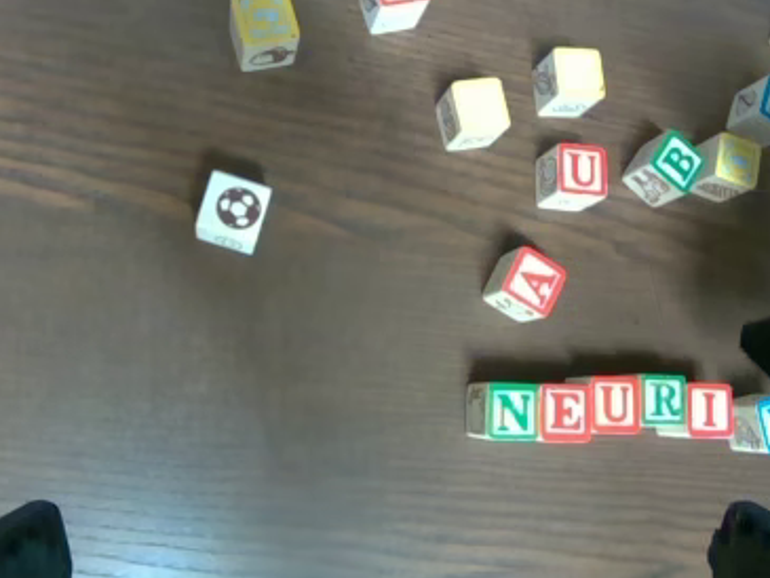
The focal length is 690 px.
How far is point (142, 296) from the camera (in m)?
0.347
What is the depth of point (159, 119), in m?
0.362
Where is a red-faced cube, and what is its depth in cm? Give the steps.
Location: (574, 163)
Opposite edges: (536, 177), (606, 177)
Size in the image = 606 - 536 = 70 px
True size: about 3.9 cm
Depth = focal length * true size / size in the image = 690 * 3.9 / 70 = 38.4 cm
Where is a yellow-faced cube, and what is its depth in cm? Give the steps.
Location: (264, 28)
Opposite edges: (233, 34), (296, 23)
Size in the image = sqrt((296 - 233)^2 + (34 - 23)^2) = 64 px
True size: about 3.3 cm
Depth = focal length * true size / size in the image = 690 * 3.3 / 64 = 35.6 cm
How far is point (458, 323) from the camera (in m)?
0.388
